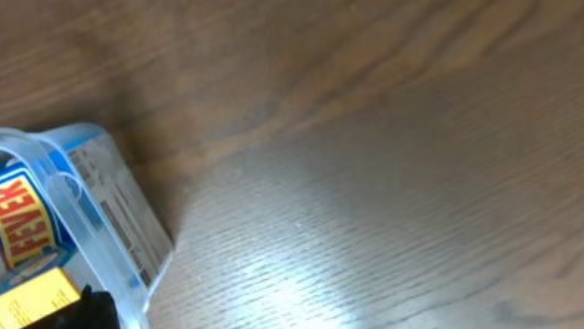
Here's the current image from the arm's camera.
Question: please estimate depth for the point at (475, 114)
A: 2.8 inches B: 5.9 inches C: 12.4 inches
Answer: C

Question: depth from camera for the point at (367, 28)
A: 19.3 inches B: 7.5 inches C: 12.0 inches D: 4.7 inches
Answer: C

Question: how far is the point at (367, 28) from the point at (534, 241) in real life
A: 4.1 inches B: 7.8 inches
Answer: B

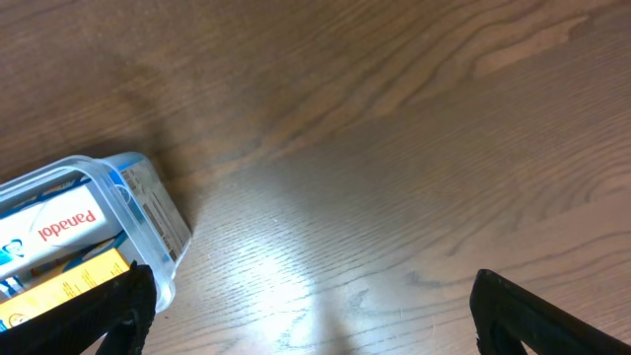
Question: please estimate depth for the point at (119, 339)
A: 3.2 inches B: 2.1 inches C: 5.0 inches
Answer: A

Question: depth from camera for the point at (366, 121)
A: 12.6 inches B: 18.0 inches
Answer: A

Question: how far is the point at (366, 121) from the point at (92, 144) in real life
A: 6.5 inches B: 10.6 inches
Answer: B

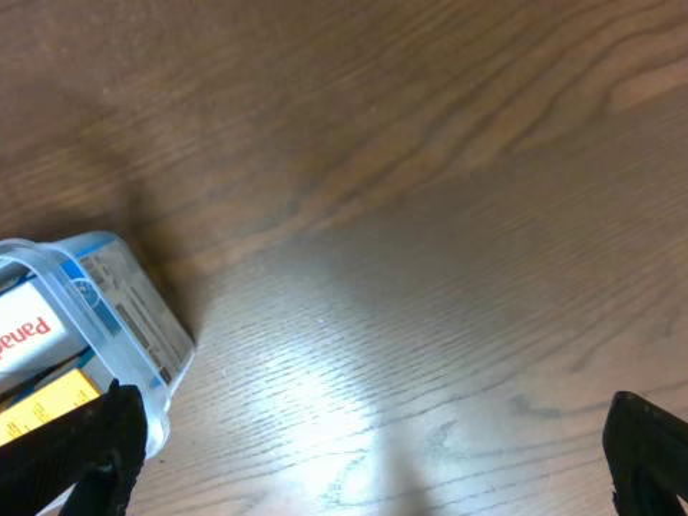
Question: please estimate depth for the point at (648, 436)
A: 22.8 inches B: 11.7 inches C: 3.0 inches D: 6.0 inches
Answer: C

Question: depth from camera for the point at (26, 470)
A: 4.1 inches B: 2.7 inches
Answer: B

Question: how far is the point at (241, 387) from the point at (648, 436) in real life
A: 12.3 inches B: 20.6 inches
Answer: A

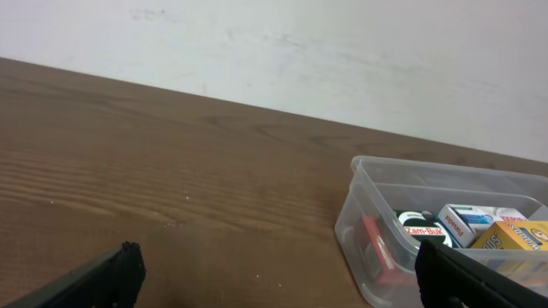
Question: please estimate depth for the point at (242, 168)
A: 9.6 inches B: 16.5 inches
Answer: B

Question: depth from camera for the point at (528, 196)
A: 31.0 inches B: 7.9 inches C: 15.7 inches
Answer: C

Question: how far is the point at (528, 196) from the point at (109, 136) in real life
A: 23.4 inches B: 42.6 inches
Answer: A

